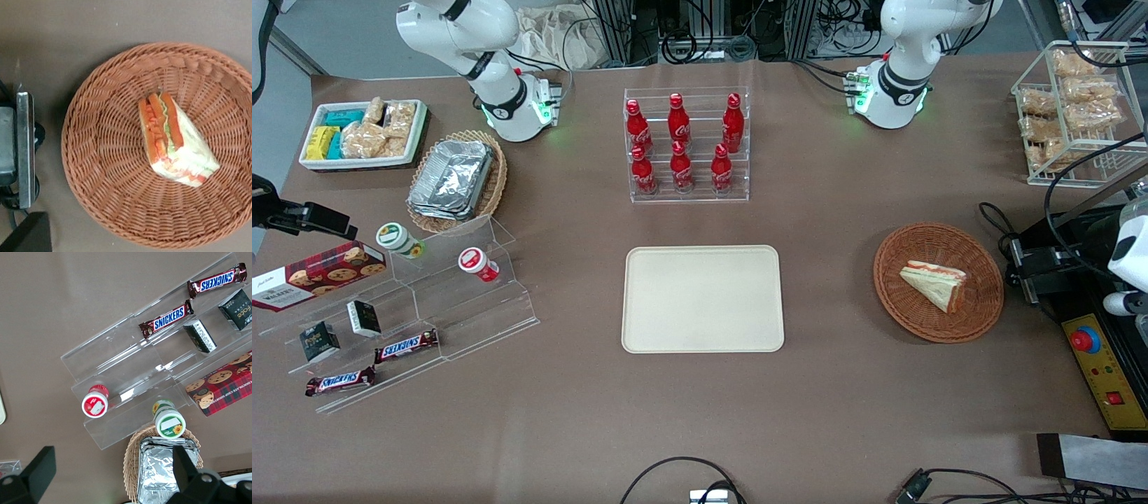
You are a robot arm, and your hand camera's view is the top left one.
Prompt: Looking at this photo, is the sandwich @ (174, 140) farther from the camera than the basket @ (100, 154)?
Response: no

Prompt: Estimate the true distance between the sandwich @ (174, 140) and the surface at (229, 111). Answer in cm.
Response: ~12.6 cm

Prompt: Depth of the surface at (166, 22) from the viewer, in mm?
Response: ~476 mm

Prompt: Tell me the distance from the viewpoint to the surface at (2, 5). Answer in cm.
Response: ~50.2 cm

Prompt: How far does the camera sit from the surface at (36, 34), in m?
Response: ~0.507 m

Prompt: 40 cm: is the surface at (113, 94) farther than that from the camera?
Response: yes

